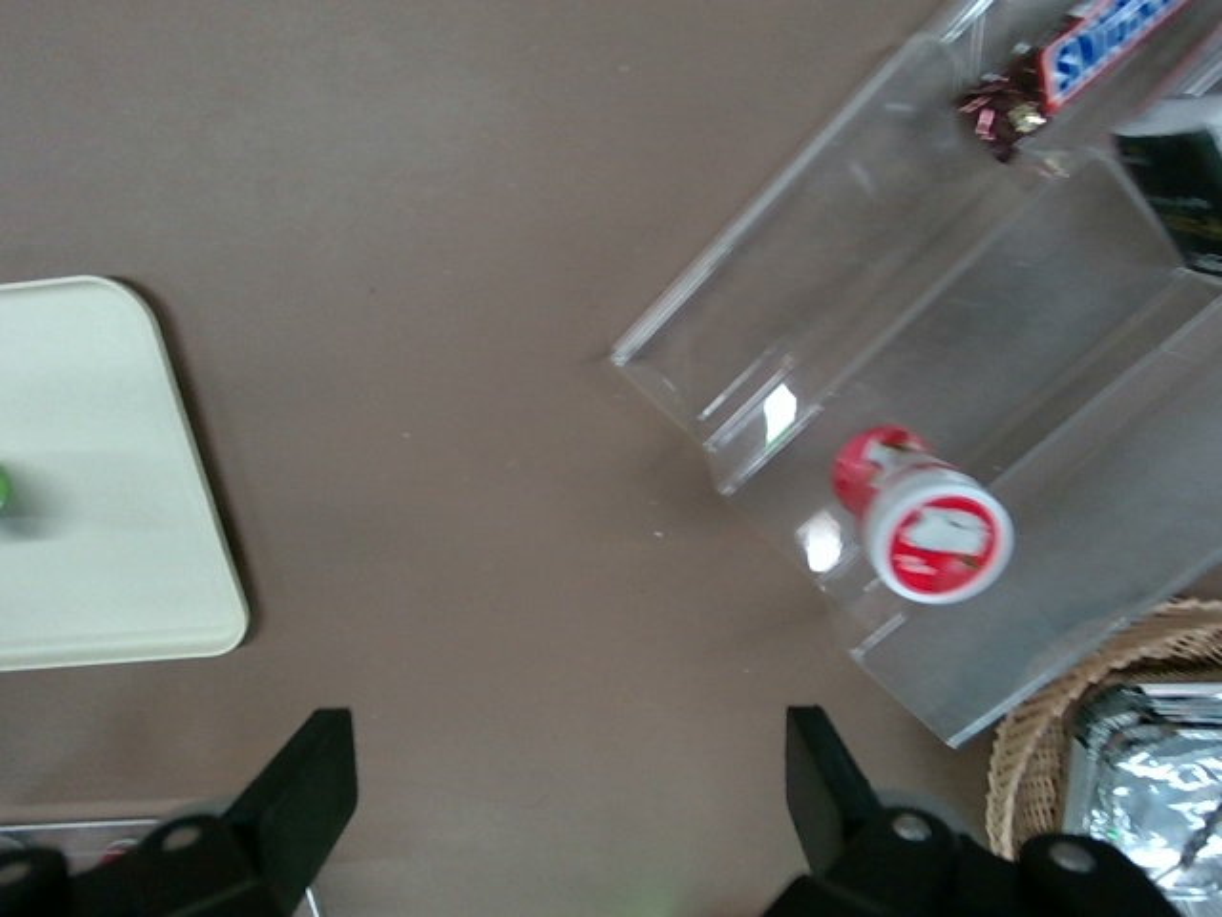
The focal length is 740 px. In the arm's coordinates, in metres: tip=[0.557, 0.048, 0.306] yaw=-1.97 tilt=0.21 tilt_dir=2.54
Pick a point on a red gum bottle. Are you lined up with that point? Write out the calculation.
Red gum bottle: at (921, 516)
Spot straight below the gripper: (627, 377)
Offset right in the picture ≈ 0.124 m
Offset up in the picture ≈ -0.018 m
Picture right, in the arm's axes = (cos(yaw), sin(yaw)) = (cos(-1.97), sin(-1.97)) = (-0.389, -0.921)
Picture up, in the arm's axes = (-sin(yaw), cos(yaw)) = (0.921, -0.389)
Move = offset right * picture right + offset up * picture up = 0.124 * (-0.389, -0.921) + (-0.018) * (0.921, -0.389) = (-0.065, -0.107) m
New position = tip + move = (0.557, 0.048) + (-0.065, -0.107) = (0.492, -0.059) m
Distance to move = sqrt((-0.065)^2 + (-0.107)^2) = 0.125 m
Lined up (within 0.02 m)? 0.125 >= 0.02, so no
